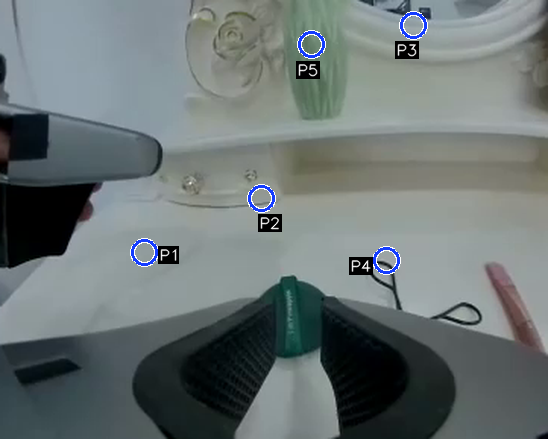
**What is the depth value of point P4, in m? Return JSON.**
{"value_m": 0.170}

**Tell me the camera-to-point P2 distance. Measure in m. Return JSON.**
{"value_m": 0.258}

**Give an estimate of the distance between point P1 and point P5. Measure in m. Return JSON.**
{"value_m": 0.255}

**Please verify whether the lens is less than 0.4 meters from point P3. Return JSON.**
{"value": true}

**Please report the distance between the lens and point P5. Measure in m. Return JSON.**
{"value_m": 0.146}

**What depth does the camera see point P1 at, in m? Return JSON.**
{"value_m": 0.236}

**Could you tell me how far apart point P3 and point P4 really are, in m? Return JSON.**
{"value_m": 0.259}

